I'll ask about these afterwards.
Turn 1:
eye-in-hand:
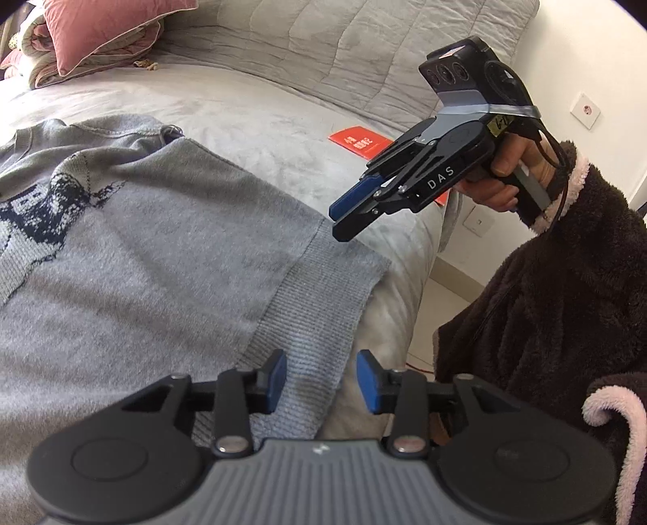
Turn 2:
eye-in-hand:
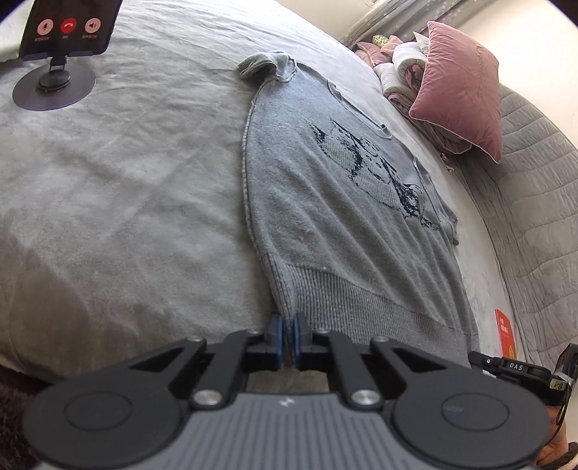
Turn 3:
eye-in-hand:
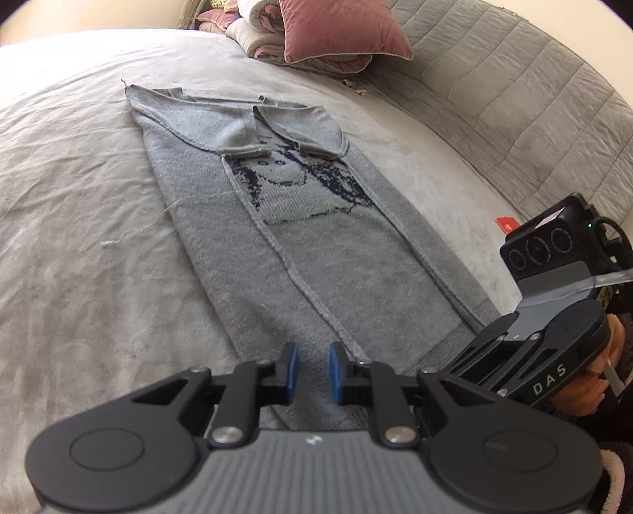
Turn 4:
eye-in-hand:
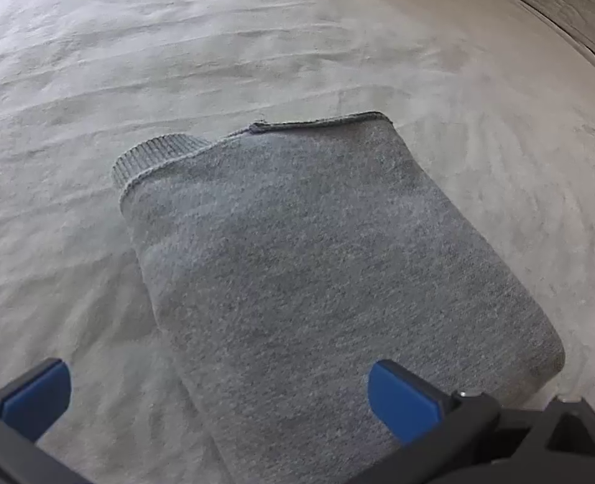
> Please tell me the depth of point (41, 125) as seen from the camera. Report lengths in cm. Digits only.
29.7
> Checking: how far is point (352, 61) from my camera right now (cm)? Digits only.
42.8
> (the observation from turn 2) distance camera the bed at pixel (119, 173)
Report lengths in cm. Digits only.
14.0
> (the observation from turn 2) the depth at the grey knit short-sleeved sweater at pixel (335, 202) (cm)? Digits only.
25.9
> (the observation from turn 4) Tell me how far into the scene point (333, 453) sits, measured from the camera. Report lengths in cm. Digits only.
14.8
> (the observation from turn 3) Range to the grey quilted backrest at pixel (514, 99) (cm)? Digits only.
63.5
